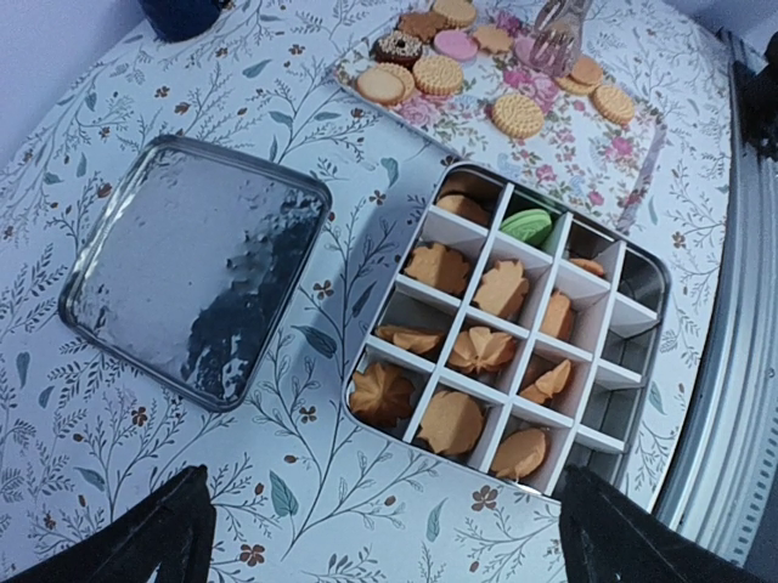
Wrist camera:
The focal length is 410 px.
Looking at the image, is the green cookie to the left or to the right of the gripper's fingertips?
Right.

What is the camera-frame offset (left/right, up/down, forward/back) of the tray @ column 620, row 303 relative to the green cookie @ column 530, row 227?
0.06 m right, then 0.05 m down, then 0.02 m back.

